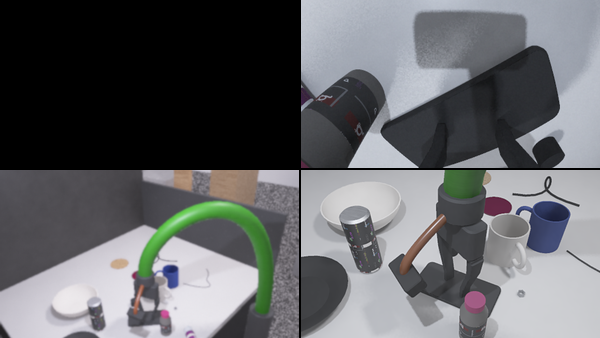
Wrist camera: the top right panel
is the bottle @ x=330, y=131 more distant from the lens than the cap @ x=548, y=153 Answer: No.
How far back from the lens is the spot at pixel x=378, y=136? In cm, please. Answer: 14.5 centimeters.
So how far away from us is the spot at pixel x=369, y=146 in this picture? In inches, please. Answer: 6.1 inches.
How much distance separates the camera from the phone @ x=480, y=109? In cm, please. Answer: 11.6 centimeters.
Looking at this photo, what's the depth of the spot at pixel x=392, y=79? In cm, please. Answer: 11.4 centimeters.
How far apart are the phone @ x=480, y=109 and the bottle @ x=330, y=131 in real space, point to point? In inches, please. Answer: 4.0 inches.
